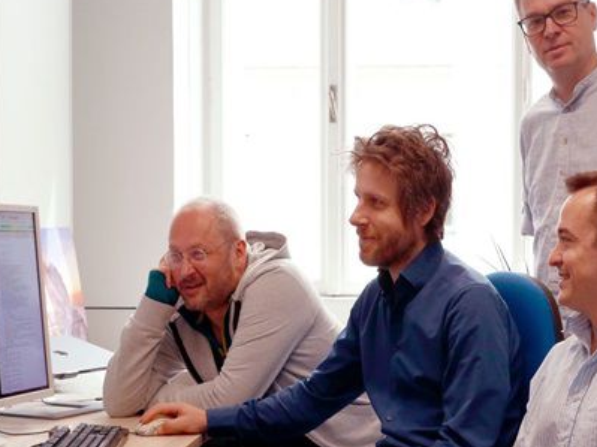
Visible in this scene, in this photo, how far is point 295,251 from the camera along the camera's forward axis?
15.9ft

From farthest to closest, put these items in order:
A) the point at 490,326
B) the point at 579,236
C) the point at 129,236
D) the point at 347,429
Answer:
1. the point at 129,236
2. the point at 347,429
3. the point at 490,326
4. the point at 579,236

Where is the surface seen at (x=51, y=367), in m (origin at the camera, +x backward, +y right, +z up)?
(-2.66, -0.56, -0.33)

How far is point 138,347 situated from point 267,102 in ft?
7.59

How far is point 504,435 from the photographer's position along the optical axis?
7.08 ft

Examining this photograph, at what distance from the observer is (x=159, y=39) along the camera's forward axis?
4514 mm

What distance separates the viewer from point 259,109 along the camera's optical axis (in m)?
4.87

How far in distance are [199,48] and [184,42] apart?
176 millimetres

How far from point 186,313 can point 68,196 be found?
5.72 feet

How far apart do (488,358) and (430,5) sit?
9.58 ft

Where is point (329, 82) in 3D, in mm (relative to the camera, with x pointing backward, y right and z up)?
(-4765, 128, 568)

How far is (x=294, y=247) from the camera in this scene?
191 inches

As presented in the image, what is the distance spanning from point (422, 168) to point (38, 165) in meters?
2.15

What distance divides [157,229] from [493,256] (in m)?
1.34

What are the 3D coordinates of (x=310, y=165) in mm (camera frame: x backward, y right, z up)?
(-4843, 50, 240)

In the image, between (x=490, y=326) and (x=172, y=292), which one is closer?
(x=490, y=326)

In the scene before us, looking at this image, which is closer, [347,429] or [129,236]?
[347,429]

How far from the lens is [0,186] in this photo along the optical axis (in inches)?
147

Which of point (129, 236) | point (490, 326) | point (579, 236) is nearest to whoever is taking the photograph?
point (579, 236)

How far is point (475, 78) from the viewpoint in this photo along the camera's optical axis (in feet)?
15.6

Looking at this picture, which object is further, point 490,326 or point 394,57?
point 394,57

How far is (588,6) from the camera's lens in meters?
2.64

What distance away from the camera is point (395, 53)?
15.8ft
